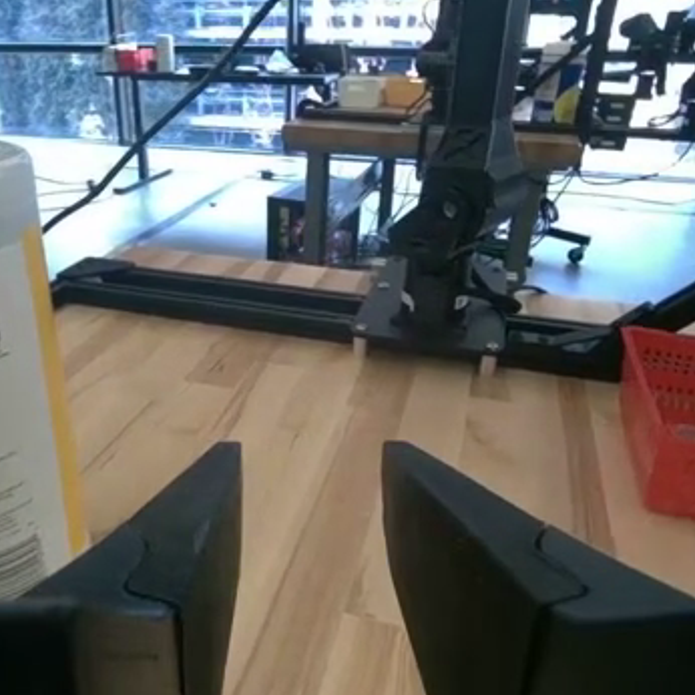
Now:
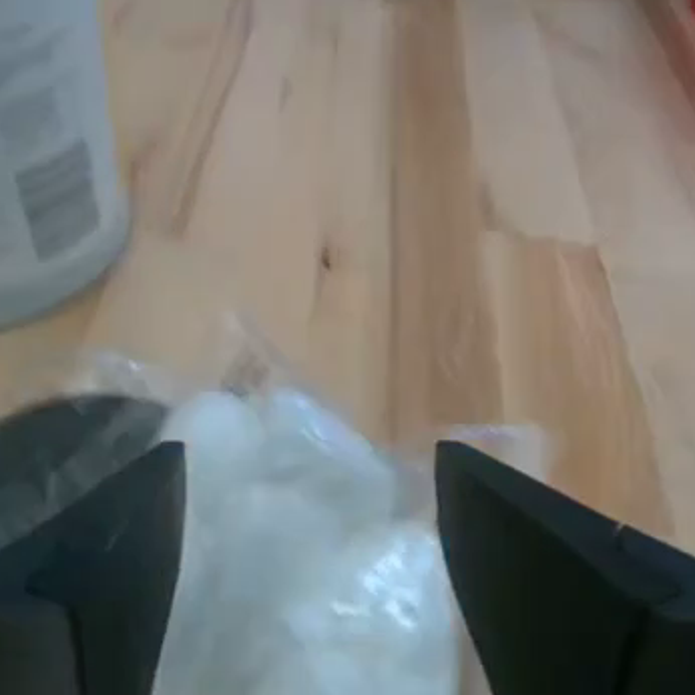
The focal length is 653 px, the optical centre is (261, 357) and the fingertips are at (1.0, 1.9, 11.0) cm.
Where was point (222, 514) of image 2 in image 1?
out of view
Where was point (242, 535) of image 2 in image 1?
out of view
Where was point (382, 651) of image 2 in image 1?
out of view
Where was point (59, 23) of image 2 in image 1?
[19, 479]
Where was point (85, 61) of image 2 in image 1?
[39, 492]
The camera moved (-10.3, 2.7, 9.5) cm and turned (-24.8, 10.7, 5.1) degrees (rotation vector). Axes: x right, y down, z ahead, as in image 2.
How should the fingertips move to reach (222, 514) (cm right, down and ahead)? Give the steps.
Same point in image 1: out of view, so can't triangulate
Depth ≈ 15.9 cm
Right of the camera = (x − centre x) × depth ÷ focal length = (222 − 261) × 15.9 ÷ 653 = -0.9 cm
Down from the camera = (y − centre y) × depth ÷ focal length = (514 − 357) × 15.9 ÷ 653 = 3.8 cm
Offset = (right, down, depth) − fingertips = (-0.9, 3.8, 15.9) − (1.0, 1.9, 11.0) = (-1.9, 1.9, 4.9) cm
Is that point where the fingertips would close? no
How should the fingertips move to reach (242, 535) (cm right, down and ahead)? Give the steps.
Same point in image 1: out of view, so can't triangulate
Depth ≈ 15.7 cm
Right of the camera = (x − centre x) × depth ÷ focal length = (242 − 261) × 15.7 ÷ 653 = -0.5 cm
Down from the camera = (y − centre y) × depth ÷ focal length = (535 − 357) × 15.7 ÷ 653 = 4.3 cm
Offset = (right, down, depth) − fingertips = (-0.5, 4.3, 15.7) − (1.0, 1.9, 11.0) = (-1.5, 2.4, 4.7) cm
Is that point where the fingertips would close? no
